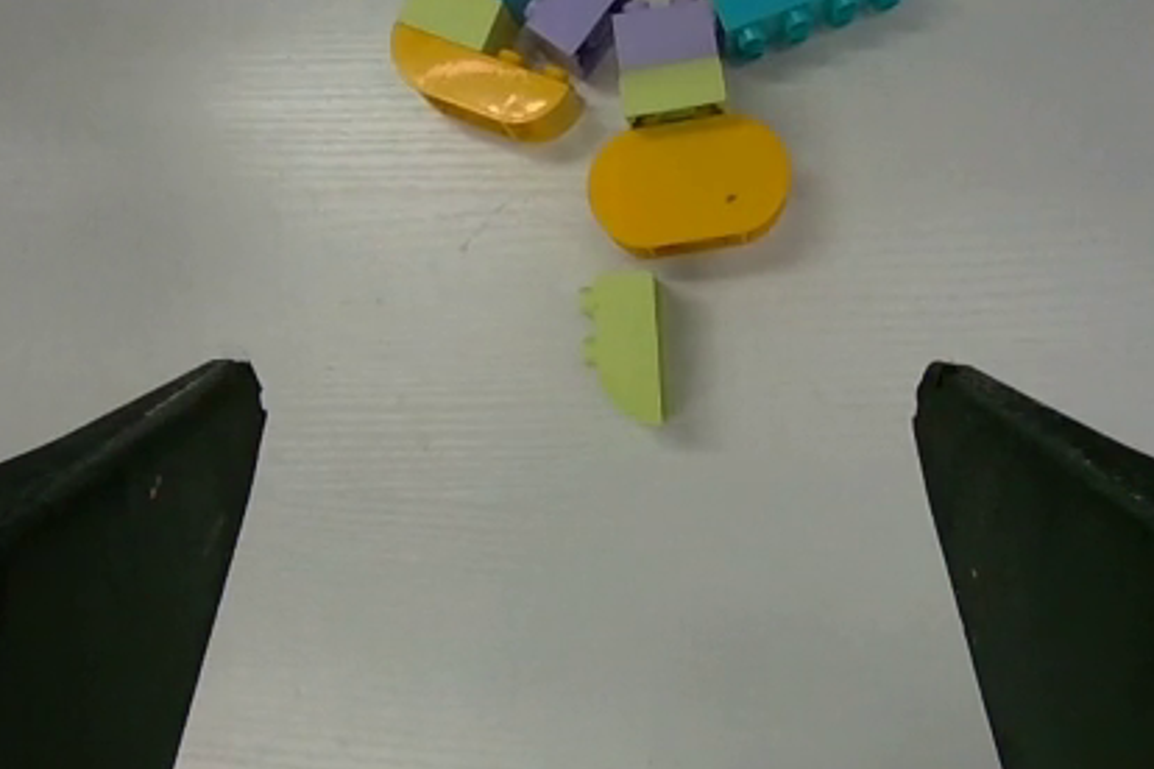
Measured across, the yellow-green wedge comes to 1 in.
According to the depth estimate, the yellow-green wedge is 13 in from the camera.
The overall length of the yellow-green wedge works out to 2 in.
